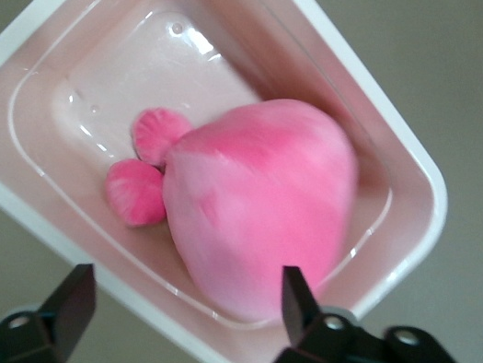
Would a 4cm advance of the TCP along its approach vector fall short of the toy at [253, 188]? Yep.
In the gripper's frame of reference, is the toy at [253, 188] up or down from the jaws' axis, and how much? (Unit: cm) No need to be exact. Up by 2cm.
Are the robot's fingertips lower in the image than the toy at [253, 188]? Yep.
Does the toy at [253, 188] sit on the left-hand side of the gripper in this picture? Nope.
